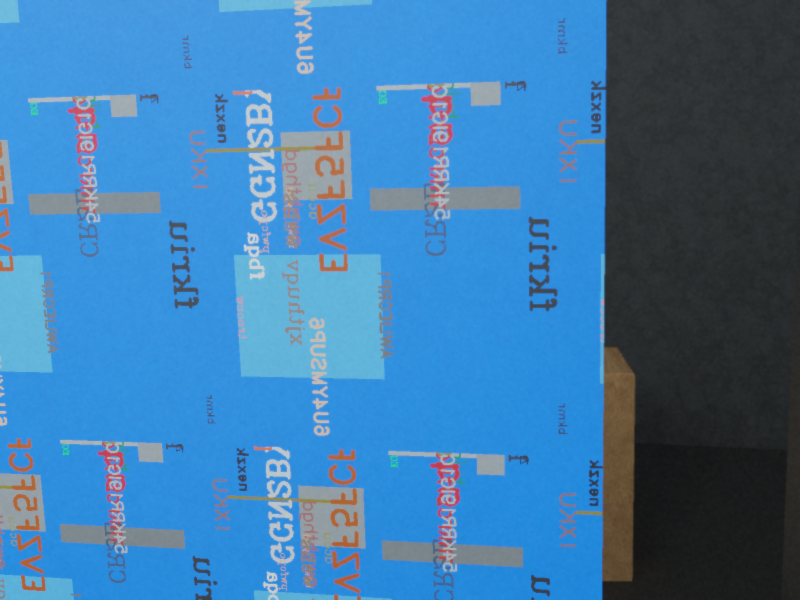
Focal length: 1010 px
Operator: So how far away from us is the spot at (611, 406) in this picture?
Robot: Maybe 89.0 inches.
Operator: what's the real distance the spot at (177, 480) to the spot at (563, 307)
Robot: It's about 2.9 inches.
Operator: how far away is the spot at (366, 413) from the camera in this shot
Robot: Depth: 6.6 inches.
Operator: Using depth, how far is the spot at (611, 406) from the spot at (50, 247)?
Robot: It's about 85.4 inches.
